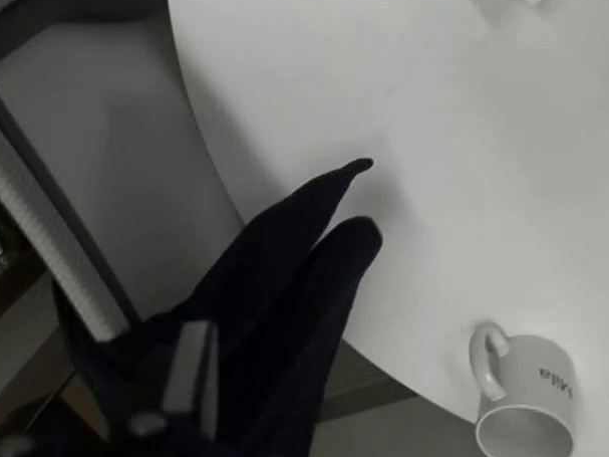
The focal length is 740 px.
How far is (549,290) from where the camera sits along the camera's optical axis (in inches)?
26.19

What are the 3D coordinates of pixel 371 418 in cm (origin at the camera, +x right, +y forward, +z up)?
(14.1, 153.4, -39.9)

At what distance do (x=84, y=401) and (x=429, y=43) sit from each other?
0.882 meters

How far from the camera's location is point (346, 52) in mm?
610

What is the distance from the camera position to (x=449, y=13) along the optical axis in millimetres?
569

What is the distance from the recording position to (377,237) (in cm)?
54.1

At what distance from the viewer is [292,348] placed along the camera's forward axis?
1.497 feet

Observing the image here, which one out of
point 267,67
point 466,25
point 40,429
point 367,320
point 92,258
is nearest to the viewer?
point 92,258

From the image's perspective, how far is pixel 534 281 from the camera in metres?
0.665

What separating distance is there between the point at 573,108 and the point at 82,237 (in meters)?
0.388

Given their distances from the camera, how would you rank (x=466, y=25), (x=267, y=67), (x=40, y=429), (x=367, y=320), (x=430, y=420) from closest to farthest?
(x=466, y=25), (x=267, y=67), (x=367, y=320), (x=40, y=429), (x=430, y=420)

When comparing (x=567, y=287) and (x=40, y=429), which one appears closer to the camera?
(x=567, y=287)

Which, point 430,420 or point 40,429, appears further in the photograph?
point 430,420

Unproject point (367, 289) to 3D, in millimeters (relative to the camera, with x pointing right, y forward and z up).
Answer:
(62, 727, -61)

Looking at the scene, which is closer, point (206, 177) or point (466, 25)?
point (466, 25)

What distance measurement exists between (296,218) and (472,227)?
226 mm

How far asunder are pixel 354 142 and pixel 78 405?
30.48 inches

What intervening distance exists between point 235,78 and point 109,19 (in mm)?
121

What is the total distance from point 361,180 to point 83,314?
1.137 ft

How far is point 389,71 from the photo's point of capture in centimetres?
60.7

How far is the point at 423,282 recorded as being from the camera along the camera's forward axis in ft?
2.306

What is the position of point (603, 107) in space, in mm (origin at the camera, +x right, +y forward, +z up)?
(225, 570, 90)

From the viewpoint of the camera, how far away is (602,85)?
0.562 metres
